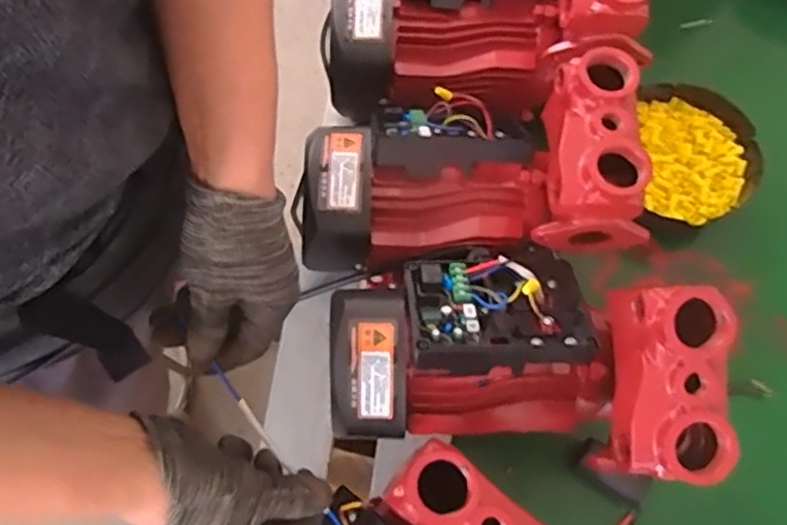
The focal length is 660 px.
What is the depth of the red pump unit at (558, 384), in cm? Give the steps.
Endpoints: (329, 325), (729, 410)
Real span ≈ 27.7 cm
Span in pixels = √((729 - 329)² + (410 - 325)²) = 409 px
Depth = focal length · real span / span in pixels = 660 · 27.7 / 409 = 44.7 cm
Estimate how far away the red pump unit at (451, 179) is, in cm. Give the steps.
Endpoints: (295, 199), (649, 161)
Real span ≈ 28.4 cm
Span in pixels = √((649 - 295)² + (199 - 161)²) = 356 px
Depth = focal length · real span / span in pixels = 660 · 28.4 / 356 = 52.7 cm
